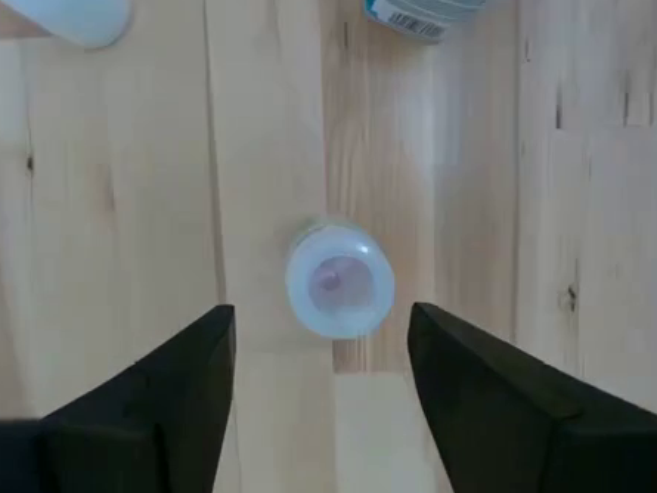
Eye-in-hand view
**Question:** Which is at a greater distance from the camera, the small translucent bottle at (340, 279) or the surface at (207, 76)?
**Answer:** The surface at (207, 76).

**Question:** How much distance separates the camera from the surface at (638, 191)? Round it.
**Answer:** 8 inches.

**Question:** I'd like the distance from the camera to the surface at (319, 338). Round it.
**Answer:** 8 inches.

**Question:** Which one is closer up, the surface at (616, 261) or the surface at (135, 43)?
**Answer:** The surface at (135, 43).

